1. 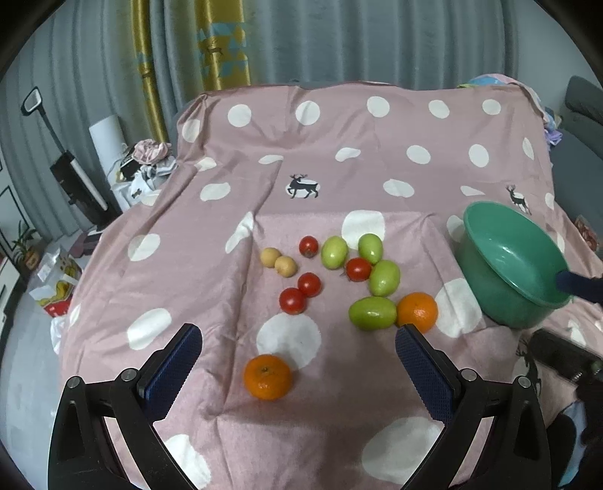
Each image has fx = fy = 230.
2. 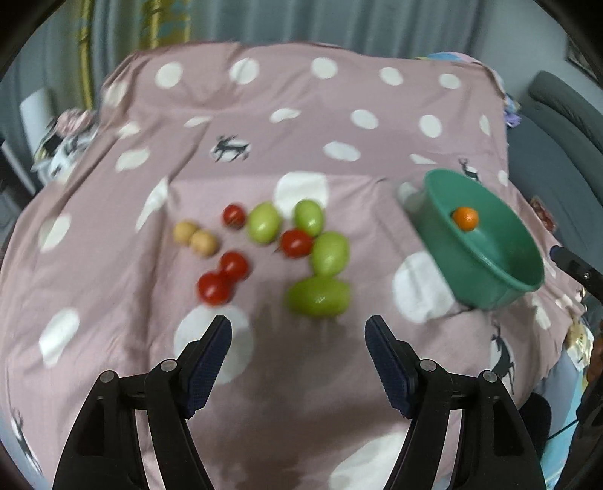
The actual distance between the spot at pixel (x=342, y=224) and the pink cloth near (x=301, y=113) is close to 35 cm.
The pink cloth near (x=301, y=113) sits 46 cm from the camera.
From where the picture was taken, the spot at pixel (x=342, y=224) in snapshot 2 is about 27 cm away.
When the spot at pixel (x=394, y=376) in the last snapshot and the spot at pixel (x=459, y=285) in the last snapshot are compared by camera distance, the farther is the spot at pixel (x=459, y=285) in the last snapshot.
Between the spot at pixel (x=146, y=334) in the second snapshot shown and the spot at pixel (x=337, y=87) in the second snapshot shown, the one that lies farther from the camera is the spot at pixel (x=337, y=87) in the second snapshot shown.
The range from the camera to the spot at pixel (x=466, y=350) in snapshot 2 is 15 cm.
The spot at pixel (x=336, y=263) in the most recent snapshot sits 21 cm from the camera.
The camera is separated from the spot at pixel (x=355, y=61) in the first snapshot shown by 73 cm.
